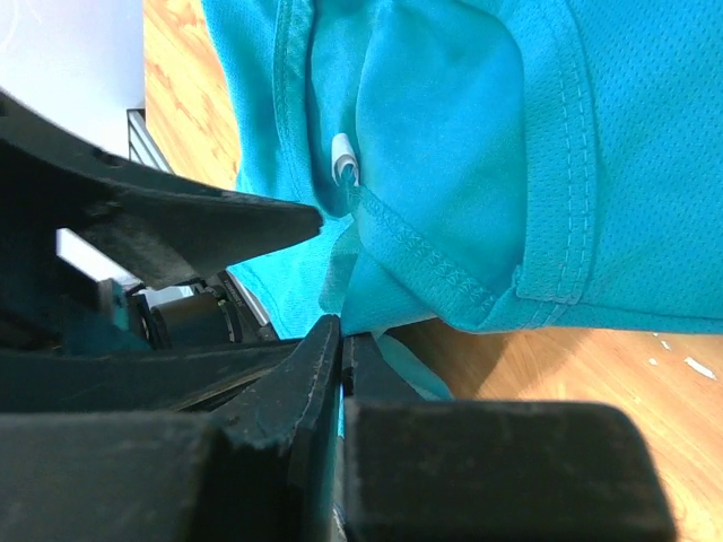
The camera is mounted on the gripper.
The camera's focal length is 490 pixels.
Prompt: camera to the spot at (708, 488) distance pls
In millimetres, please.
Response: Maybe 151 mm.

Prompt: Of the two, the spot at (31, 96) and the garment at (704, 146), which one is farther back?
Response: That's the spot at (31, 96).

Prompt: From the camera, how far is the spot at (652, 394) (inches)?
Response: 6.3 in from the camera.

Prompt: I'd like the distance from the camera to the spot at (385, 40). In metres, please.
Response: It's about 0.136 m away.

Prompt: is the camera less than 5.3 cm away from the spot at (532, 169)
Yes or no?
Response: no

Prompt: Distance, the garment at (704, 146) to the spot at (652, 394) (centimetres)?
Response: About 9.9 cm, straight-line.

